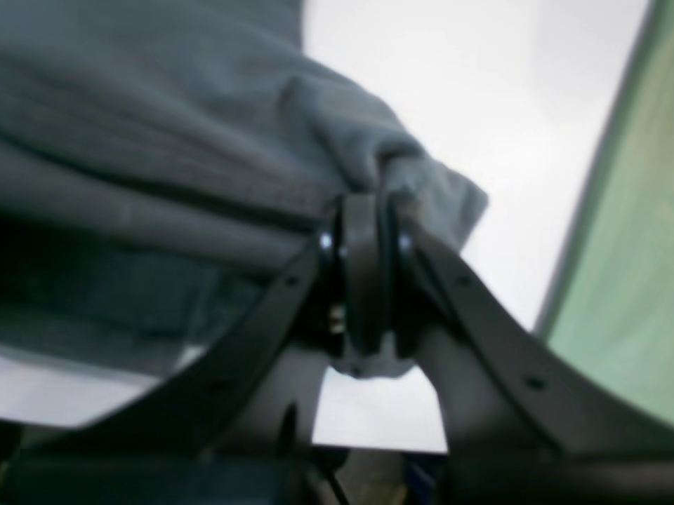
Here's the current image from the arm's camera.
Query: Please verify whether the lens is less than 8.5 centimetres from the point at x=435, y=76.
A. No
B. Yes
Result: A. No
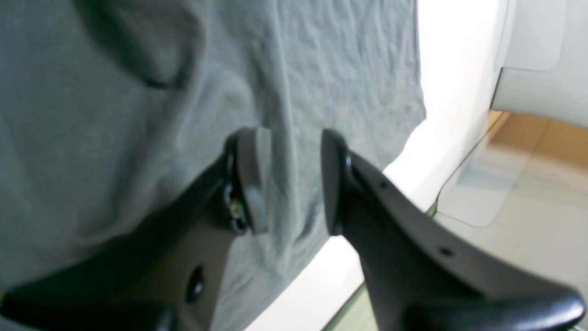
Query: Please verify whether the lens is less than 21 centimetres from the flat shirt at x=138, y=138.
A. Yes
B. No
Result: A. Yes
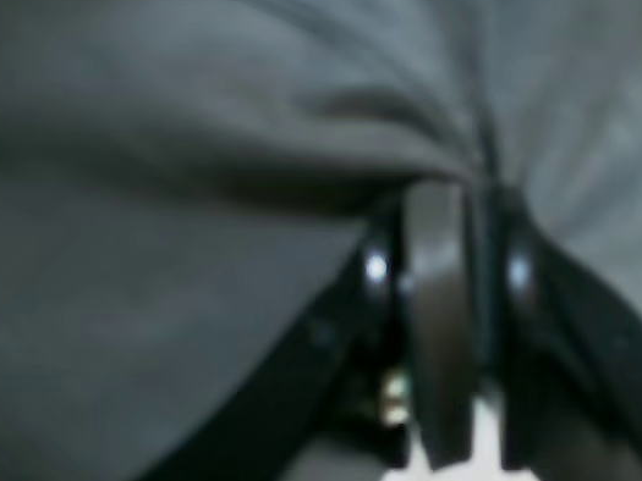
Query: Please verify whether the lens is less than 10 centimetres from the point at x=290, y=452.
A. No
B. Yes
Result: B. Yes
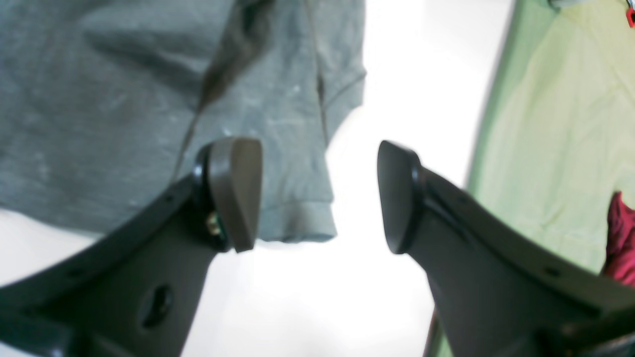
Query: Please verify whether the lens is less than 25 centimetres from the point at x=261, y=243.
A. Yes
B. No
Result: A. Yes
